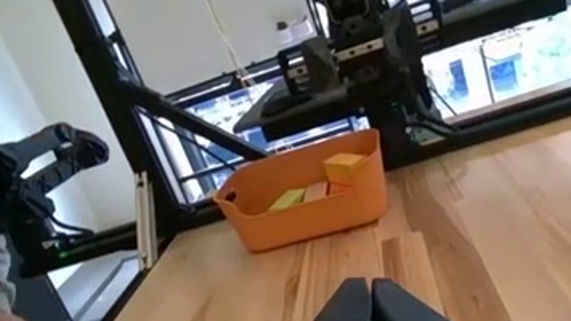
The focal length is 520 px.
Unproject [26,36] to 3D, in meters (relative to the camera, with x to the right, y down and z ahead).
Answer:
(-1.490, -0.709, 3.219)

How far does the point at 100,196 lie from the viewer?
340.6 centimetres

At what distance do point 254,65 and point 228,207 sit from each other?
276.8 centimetres

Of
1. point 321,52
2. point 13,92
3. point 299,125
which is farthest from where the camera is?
point 13,92

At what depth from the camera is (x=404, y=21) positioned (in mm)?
551

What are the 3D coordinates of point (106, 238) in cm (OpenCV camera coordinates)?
(-28.8, 12.8, 86.4)

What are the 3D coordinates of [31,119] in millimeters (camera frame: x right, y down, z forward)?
(-1478, -230, 3206)

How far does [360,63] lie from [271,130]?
0.580 m

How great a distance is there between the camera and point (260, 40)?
3.259 metres

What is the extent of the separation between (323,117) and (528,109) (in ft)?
1.574

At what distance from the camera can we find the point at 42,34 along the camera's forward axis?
3.211m

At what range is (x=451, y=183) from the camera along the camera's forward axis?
0.624m

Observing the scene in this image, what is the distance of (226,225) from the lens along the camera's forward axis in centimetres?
77.5

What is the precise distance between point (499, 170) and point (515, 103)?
213 millimetres

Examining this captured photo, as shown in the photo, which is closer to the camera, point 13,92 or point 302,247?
point 302,247

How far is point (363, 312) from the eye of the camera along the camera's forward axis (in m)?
0.085

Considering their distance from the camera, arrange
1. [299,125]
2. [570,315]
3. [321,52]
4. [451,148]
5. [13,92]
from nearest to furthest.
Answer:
1. [570,315]
2. [321,52]
3. [451,148]
4. [299,125]
5. [13,92]

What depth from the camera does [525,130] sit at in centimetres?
71.1

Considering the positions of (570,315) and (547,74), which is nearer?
(570,315)

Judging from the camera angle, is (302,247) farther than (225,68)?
No

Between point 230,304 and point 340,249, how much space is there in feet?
0.429

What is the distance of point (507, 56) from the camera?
319.9cm

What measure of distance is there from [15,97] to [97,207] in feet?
2.605
